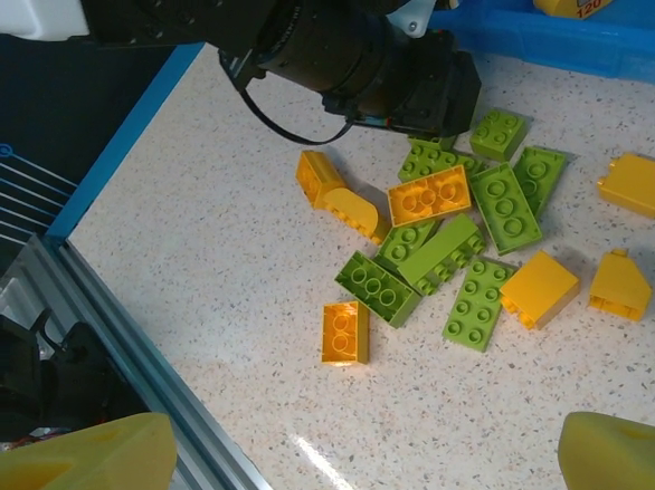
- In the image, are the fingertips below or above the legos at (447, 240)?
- In the image, the fingertips are below the legos at (447, 240).
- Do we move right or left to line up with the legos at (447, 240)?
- Relative to my fingers, the legos at (447, 240) is on my right.
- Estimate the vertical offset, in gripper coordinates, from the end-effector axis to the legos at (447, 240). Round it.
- In the gripper's own frame, the vertical correction needed to align with the legos at (447, 240) is 5 cm down.
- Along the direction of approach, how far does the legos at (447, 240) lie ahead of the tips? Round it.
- Along the gripper's pointing direction, the legos at (447, 240) lies ahead of the fingertips by 23 cm.
